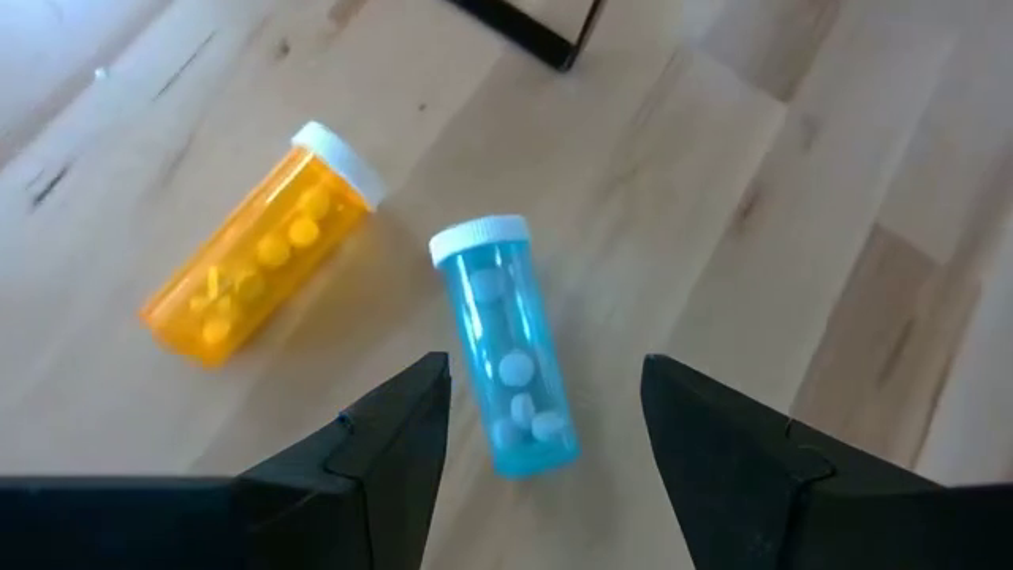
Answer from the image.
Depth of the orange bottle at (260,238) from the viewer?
12.7 centimetres.

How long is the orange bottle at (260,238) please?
6.4 centimetres.

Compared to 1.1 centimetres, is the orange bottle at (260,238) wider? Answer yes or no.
Yes.

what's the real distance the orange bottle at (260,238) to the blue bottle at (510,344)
6.8 centimetres.

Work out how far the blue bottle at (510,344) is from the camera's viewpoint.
12.9 centimetres.

